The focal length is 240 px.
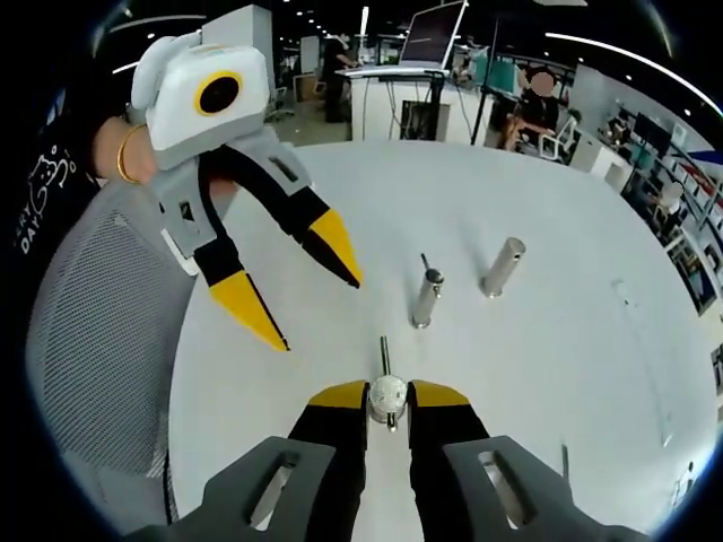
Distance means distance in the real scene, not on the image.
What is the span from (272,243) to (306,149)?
294 mm

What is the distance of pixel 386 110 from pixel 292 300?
196.6 cm

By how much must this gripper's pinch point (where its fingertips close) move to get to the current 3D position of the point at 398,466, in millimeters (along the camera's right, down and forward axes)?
(11, 72, 4)

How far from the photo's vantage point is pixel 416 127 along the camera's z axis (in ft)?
6.70

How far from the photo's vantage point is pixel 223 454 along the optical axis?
119 millimetres

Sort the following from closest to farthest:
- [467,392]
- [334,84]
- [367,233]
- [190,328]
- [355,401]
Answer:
[355,401] < [467,392] < [190,328] < [367,233] < [334,84]

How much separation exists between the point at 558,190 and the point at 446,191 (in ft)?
1.04

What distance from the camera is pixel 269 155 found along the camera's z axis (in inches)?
5.12

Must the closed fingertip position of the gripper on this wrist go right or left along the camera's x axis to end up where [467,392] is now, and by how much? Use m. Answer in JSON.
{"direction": "right", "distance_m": 0.068}

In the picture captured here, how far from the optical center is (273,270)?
0.24 m

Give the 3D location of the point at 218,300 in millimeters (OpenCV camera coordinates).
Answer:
(-76, 12, 97)

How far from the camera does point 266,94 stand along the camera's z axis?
3.91 inches

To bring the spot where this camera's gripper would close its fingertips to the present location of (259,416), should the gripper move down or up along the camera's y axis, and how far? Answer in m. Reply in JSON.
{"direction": "down", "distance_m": 0.047}

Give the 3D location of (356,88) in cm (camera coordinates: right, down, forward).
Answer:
(-16.1, -150.6, 149.2)

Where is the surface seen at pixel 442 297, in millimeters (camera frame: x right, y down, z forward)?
(62, 20, 221)

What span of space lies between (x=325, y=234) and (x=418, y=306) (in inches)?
3.57

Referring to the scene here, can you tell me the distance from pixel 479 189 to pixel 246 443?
445 millimetres

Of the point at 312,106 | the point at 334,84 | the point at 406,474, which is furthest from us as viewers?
the point at 312,106

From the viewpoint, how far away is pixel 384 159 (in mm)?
405

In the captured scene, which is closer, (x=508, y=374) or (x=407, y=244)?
(x=508, y=374)

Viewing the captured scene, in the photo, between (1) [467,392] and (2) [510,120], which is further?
(2) [510,120]

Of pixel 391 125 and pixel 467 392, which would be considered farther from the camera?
pixel 391 125

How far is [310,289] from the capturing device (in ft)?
0.73

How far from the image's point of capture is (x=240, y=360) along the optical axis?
0.17 metres

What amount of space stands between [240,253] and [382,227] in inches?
6.87

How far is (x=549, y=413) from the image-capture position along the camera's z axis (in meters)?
0.14

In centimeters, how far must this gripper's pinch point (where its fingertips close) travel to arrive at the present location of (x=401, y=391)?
1.9
